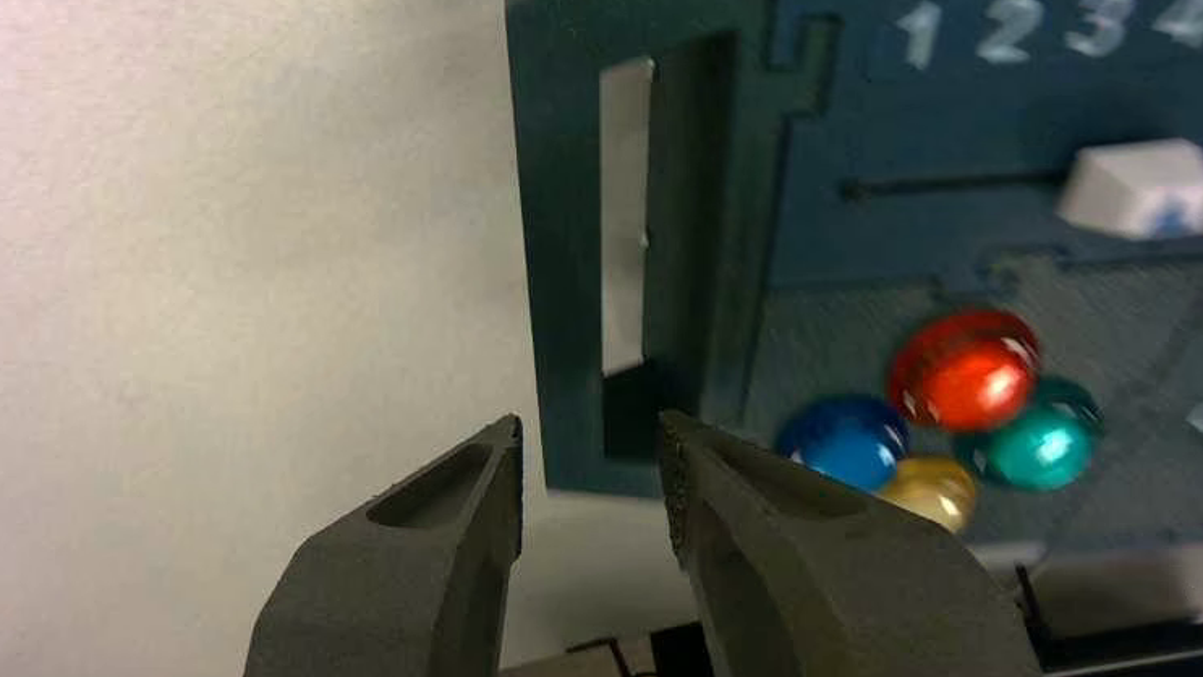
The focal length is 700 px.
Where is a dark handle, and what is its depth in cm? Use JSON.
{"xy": [624, 234], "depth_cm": 23.2}
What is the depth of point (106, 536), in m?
0.316
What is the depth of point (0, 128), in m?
0.200
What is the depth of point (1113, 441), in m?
0.180
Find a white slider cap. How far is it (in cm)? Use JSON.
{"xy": [1150, 190], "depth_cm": 11.9}
